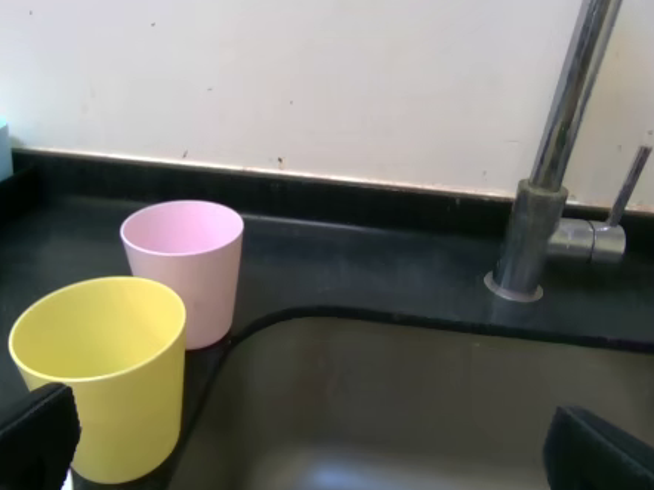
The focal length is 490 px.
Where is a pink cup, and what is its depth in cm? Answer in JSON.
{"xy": [181, 236], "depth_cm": 34.5}
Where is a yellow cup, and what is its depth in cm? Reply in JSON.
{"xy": [98, 339], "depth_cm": 26.6}
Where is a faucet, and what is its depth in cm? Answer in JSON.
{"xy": [545, 236], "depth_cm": 38.2}
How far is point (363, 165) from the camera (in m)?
0.506
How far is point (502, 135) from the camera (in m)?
0.474
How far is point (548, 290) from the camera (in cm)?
42.3
